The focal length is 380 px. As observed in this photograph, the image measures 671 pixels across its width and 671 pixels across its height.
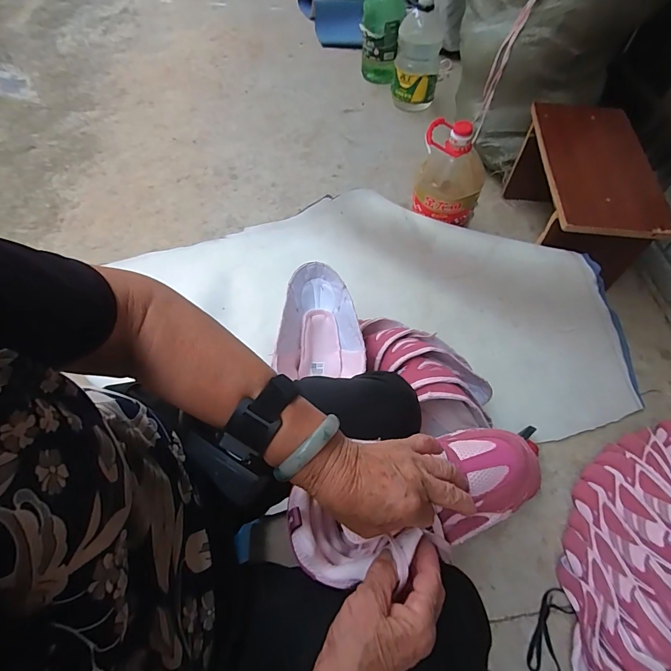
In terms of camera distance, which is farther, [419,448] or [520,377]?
[520,377]

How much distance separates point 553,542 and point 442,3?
1.89 meters

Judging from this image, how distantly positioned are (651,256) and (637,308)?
6.38 inches

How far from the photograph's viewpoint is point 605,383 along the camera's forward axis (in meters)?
0.83

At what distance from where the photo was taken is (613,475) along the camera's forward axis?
70.7cm

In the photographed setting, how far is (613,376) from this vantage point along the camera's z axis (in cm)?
82.2

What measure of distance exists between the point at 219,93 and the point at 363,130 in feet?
2.01

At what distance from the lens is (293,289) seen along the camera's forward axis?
2.179ft

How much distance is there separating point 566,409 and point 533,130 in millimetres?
725

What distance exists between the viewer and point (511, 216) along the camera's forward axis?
45.06 inches

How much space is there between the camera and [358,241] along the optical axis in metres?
1.01

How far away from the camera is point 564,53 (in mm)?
950

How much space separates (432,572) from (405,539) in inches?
1.30

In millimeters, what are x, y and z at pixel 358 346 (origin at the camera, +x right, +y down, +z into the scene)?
(41, 19, 657)

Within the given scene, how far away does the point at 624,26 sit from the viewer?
0.96m

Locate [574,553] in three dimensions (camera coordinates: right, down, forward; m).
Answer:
(0.435, 0.396, 0.677)

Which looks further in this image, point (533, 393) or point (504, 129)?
point (504, 129)

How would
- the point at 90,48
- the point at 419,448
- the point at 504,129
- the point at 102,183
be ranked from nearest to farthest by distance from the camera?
the point at 419,448 < the point at 504,129 < the point at 102,183 < the point at 90,48

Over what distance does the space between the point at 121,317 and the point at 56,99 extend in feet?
5.74

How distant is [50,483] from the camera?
0.21 m

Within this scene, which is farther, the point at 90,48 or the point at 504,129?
the point at 90,48

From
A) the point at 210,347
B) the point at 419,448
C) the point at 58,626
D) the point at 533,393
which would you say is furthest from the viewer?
the point at 533,393

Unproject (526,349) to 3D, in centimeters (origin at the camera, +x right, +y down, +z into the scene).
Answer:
(46.6, 3.3, 91.2)
